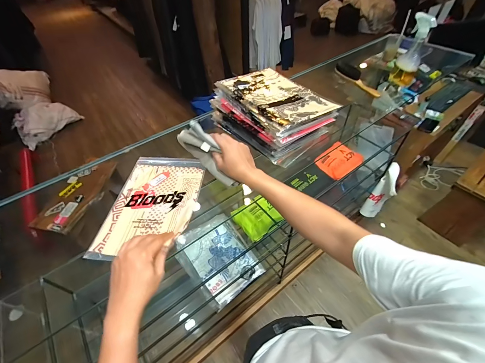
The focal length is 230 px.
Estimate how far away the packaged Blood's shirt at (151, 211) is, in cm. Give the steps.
Edges: (83, 258), (203, 167)
Physical span parallel to the image plane ≈ 36.0 cm
Span in pixels = √((203 - 83)² + (258 - 167)²) = 151 px
Distance = focal length · physical span / span in pixels = 230 · 36.0 / 151 = 54.8 cm
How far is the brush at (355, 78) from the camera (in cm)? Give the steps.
Edges: (336, 64), (380, 94)
Physical span parallel to the image plane ≈ 20.3 cm
Span in pixels = √((380 - 336)² + (94 - 64)²) = 53 px
Distance = focal length · physical span / span in pixels = 230 · 20.3 / 53 = 88.1 cm
